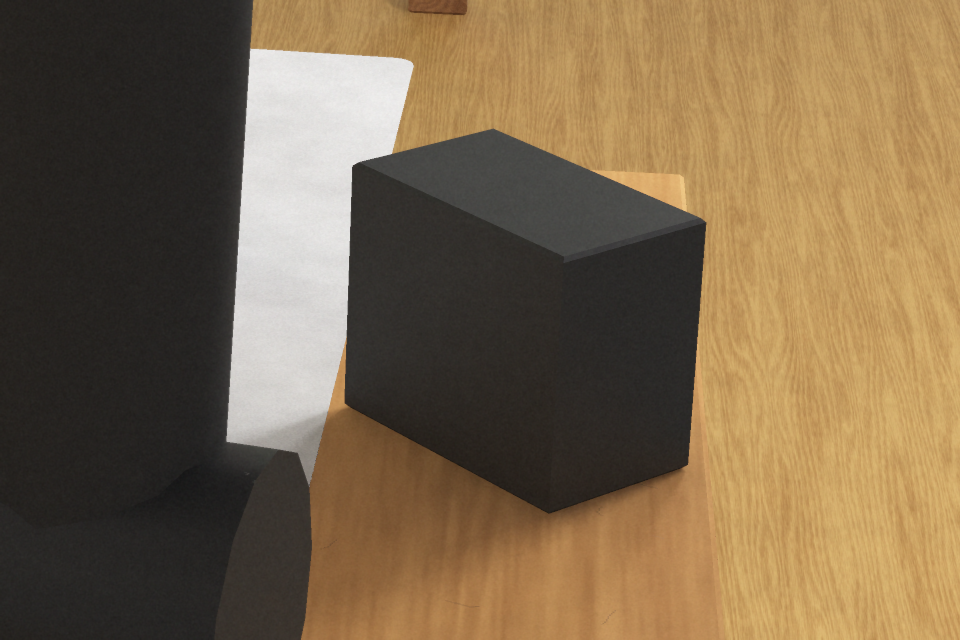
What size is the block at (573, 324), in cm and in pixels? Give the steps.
Actual size ≈ 12.3 cm
Opposite edges: (347, 308), (697, 334)
Apparent size = √((697 - 347)² + (334 - 308)²) = 351 px
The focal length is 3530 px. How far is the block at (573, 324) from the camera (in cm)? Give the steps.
Depth = focal length × actual size / apparent size = 3530 × 12.3 / 351 = 123.7 cm
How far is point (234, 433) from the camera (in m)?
1.19
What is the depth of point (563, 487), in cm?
114.7
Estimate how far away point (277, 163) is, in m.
1.44
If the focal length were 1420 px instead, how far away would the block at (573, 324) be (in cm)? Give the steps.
Depth = focal length × actual size / apparent size = 1420 × 12.3 / 351 = 49.8 cm
